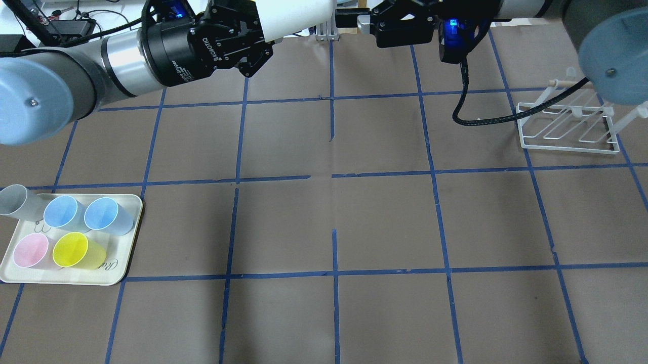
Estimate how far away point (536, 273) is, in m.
0.766
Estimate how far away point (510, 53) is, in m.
1.010
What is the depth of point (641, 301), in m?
0.730
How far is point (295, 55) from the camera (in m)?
1.051
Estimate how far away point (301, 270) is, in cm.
79.3
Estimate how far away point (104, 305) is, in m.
0.781
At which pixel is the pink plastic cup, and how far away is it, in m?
(32, 250), 0.800 m
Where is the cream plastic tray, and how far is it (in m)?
(78, 240), 0.795 m
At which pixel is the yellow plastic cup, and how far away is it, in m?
(72, 249), 0.807 m
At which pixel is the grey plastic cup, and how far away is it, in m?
(16, 201), 0.841 m
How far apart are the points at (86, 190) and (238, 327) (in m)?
0.535
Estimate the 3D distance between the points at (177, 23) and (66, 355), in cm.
74.5
